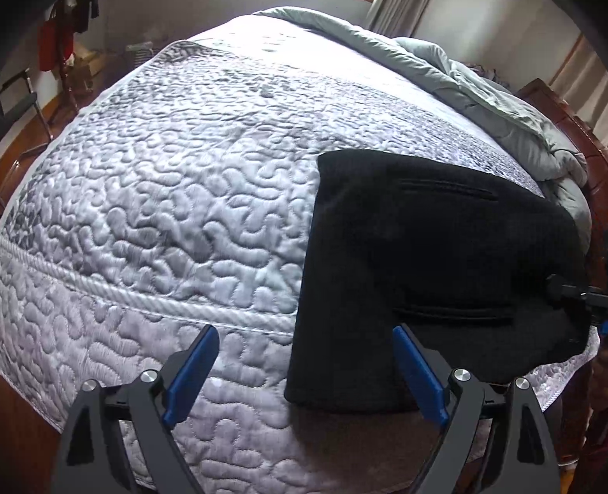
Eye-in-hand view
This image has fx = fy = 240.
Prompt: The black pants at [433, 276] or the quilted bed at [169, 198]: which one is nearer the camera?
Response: The black pants.

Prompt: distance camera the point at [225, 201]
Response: 210 mm.

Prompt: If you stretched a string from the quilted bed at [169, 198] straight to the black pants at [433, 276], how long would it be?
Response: 235 mm.

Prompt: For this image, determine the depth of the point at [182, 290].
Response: 167 mm.

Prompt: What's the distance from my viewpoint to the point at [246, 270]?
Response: 189 mm.

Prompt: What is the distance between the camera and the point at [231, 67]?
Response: 395 mm.

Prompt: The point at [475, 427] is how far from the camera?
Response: 39 mm.

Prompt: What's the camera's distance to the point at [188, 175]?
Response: 213 mm.

